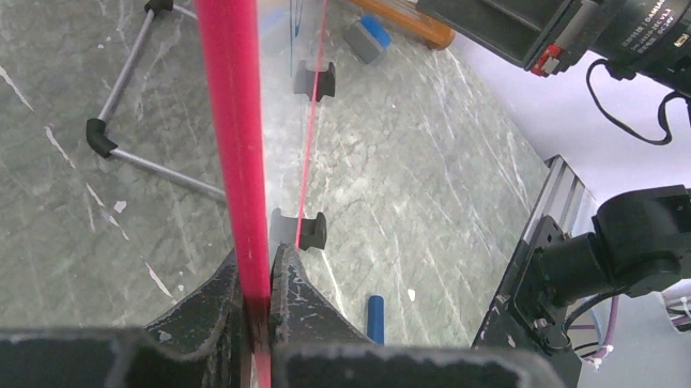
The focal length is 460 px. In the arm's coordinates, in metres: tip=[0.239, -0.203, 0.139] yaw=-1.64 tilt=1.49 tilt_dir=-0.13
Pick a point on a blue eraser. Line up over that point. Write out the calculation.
Blue eraser: at (370, 21)
Going straight down, the gripper lands at: (136, 346)
Offset right in the picture ≈ 0.184 m
Offset up in the picture ≈ 0.382 m
Picture right, in the arm's axes = (cos(yaw), sin(yaw)) = (cos(-1.64), sin(-1.64)) = (-0.069, -0.998)
Picture up, in the arm's axes = (-sin(yaw), cos(yaw)) = (0.998, -0.069)
Move = offset right × picture right + offset up × picture up = 0.184 × (-0.069, -0.998) + 0.382 × (0.998, -0.069) = (0.369, -0.210) m
Goal = tip + move = (0.239, -0.203) + (0.369, -0.210) = (0.608, -0.413) m
Length of the move = √(0.369² + (-0.210)²) = 0.425 m
Lined up before moving (within 0.02 m)? 0.425 ≥ 0.02, so no
